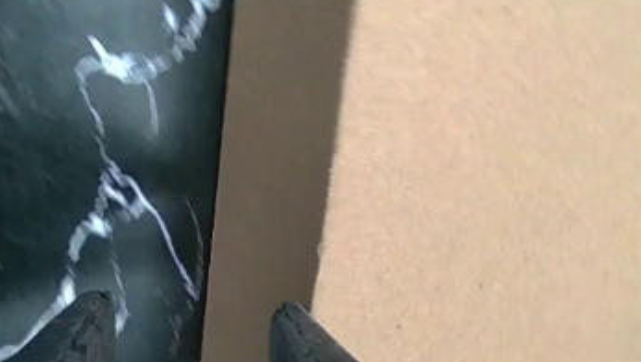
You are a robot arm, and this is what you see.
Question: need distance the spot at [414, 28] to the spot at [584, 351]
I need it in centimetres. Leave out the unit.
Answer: 9.0

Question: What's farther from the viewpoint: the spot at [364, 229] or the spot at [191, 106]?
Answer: spot at [191, 106]

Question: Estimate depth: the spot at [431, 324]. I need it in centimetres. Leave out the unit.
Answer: 17.6

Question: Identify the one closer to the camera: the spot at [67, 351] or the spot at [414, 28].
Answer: spot at [67, 351]

